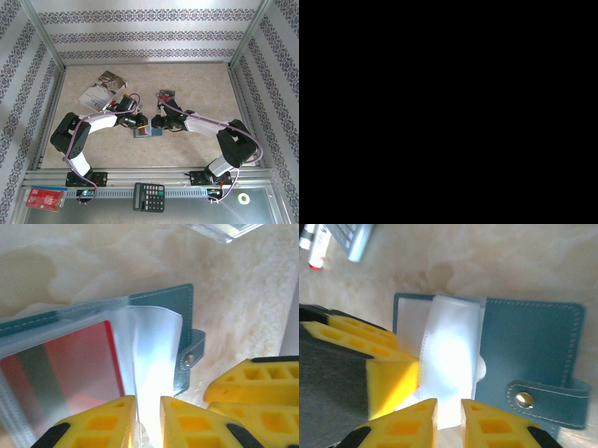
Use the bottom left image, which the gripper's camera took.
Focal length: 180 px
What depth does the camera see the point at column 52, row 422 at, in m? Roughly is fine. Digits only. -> 0.09
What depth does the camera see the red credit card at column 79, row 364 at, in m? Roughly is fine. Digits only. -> 0.10
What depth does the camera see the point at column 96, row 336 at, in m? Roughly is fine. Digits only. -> 0.10
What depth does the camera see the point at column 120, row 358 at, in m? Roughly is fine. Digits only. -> 0.12
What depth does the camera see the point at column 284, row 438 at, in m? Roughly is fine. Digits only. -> 0.07
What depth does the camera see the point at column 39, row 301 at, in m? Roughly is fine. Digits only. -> 0.09
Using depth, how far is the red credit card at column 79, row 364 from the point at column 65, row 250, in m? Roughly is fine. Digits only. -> 0.06
